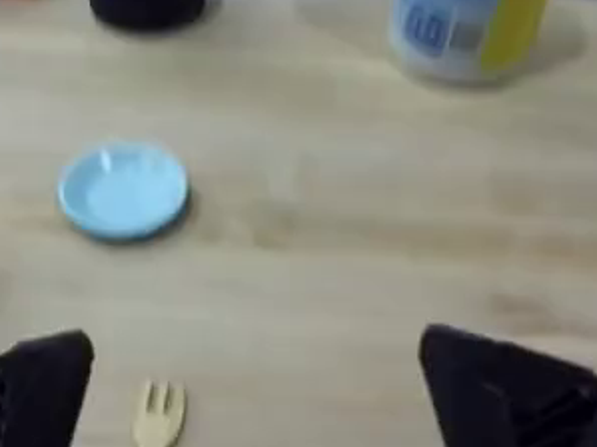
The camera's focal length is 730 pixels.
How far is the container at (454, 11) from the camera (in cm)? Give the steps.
True size ≈ 10.1 cm
Endpoints: (394, 11), (544, 11)
Apparent size = 544 - 394 = 150 px
Distance from the camera = focal length · true size / apparent size = 730 · 10.1 / 150 = 49.2 cm
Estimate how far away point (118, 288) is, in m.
0.42
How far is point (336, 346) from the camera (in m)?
0.40
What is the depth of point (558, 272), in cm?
43.3
